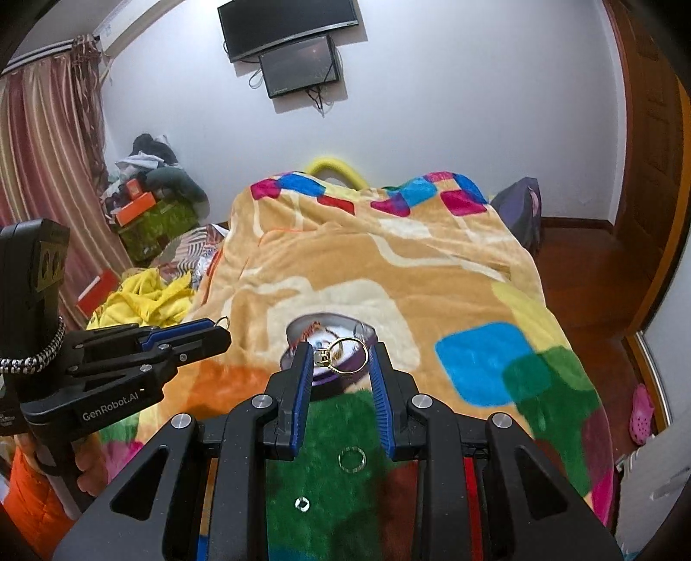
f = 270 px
**Question:** Work out how far the surface at (174, 384) is from the camera's viewpoint. (Unit: centimetres) Tell me briefly.
**Answer:** It's 23.3 cm away.

**Question:** Could you estimate how far the surface at (180, 389) is from the camera (centimetres)? Tell me briefly.
**Answer:** I'd say 22.9 cm.

**Question:** Please report the distance between the lens and the surface at (311, 72). (Unit: centimetres) Tell me briefly.
**Answer:** It's roughly 102.4 cm from the lens.

